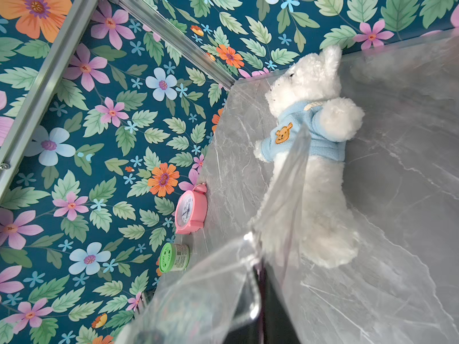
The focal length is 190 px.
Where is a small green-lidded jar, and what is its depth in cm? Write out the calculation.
Location: (173, 256)
Edge pixels: (159, 256), (188, 260)
Size in the image = √((188 - 159)² + (260 - 256)²) = 29 px
Physical size ≈ 8.3 cm
Distance from the camera = focal length × physical size / size in the image = 190 × 8.3 / 29 = 54.4 cm
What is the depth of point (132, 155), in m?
0.568
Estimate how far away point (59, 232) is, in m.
0.495
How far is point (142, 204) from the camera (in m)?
0.610
